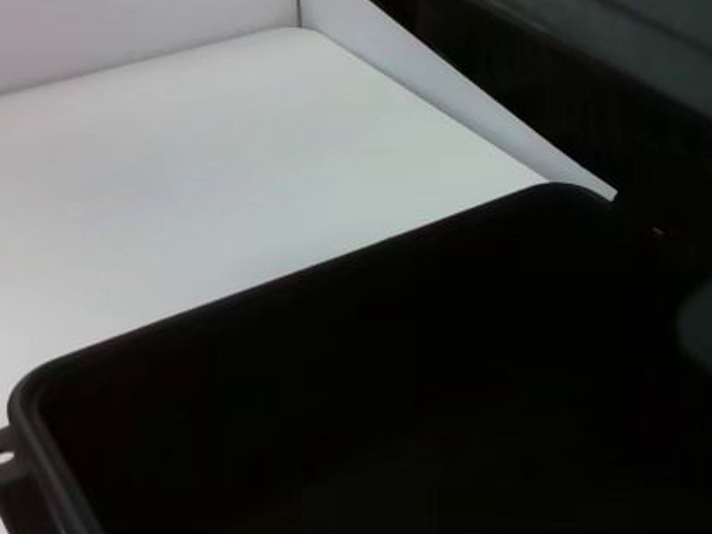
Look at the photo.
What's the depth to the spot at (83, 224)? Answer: 20.9 in
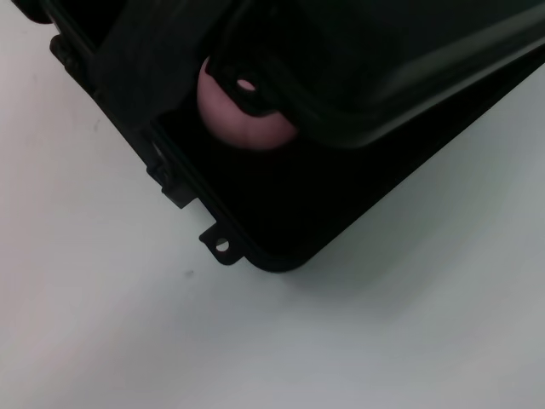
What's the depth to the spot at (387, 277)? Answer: 12.8 in
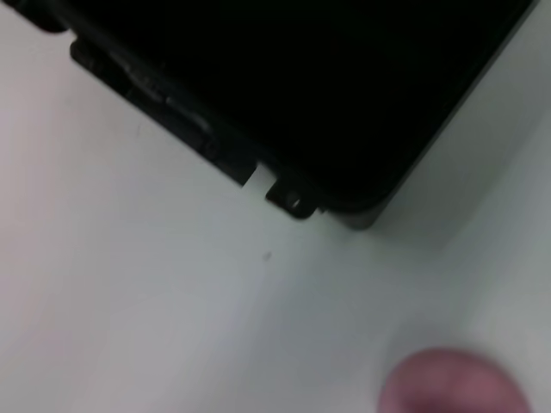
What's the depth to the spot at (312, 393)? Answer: 11.3 in
